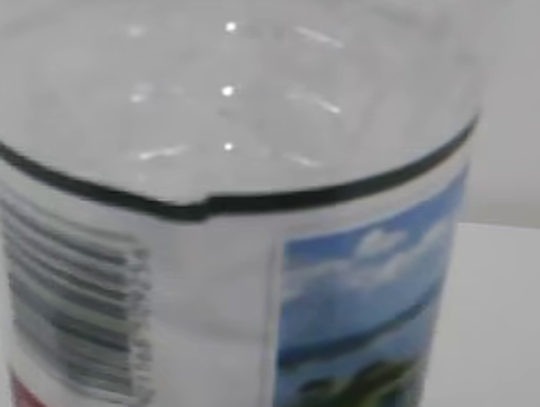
How much farther the spot at pixel x=210, y=105 is than the spot at pixel x=516, y=393 from the camera: 0.075 metres.
The spot at pixel x=101, y=32 has a depth from the camera of 0.317 metres.
Between the spot at pixel x=26, y=341 and the spot at pixel x=151, y=132, the one that comes first in depth is the spot at pixel x=26, y=341.
